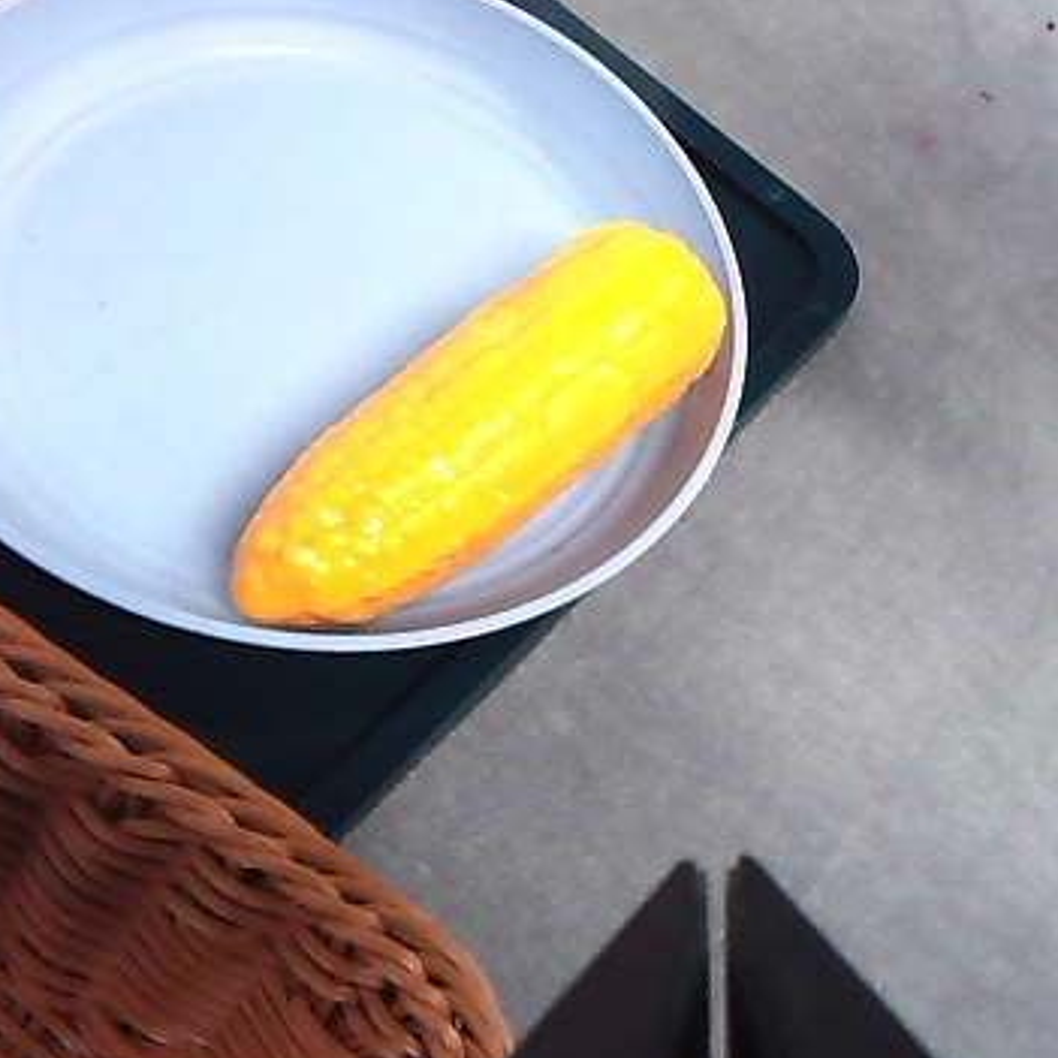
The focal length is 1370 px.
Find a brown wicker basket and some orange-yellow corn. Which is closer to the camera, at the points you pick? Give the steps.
Brown wicker basket: at (1, 990), depth ≈ 25.2 cm
Orange-yellow corn: at (486, 423), depth ≈ 30.0 cm
Depths: 25.2 < 30.0
Closer to the camera: brown wicker basket
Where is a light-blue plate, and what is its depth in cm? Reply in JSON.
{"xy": [185, 206], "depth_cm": 35.1}
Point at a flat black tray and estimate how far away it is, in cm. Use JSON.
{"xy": [788, 269], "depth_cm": 40.5}
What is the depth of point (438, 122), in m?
0.386
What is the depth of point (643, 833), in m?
0.313
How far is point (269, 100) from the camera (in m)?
0.372
